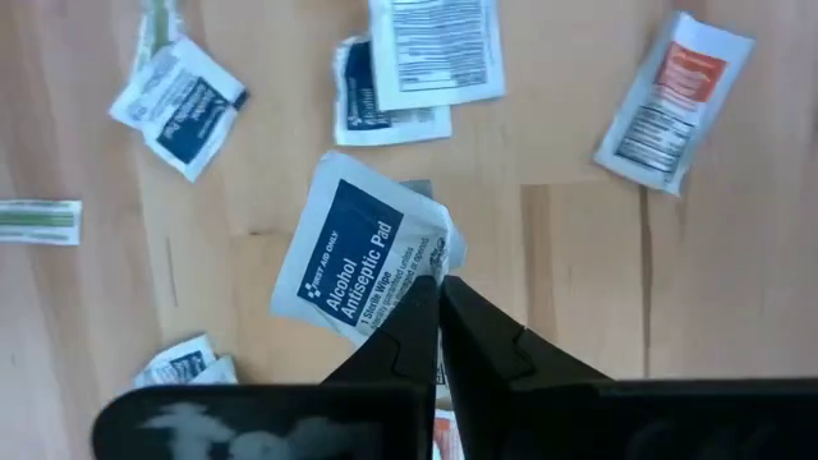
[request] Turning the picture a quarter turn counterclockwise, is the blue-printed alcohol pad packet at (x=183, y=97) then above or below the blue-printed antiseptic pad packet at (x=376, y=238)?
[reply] below
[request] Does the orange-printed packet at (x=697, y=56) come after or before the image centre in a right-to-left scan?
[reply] before
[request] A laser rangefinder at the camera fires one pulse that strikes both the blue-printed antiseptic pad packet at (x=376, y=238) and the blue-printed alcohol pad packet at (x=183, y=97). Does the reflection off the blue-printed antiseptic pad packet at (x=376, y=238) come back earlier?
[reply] yes
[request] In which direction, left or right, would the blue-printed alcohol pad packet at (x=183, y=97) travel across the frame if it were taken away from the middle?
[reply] left
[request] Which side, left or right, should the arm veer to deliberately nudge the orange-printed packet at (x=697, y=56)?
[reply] right
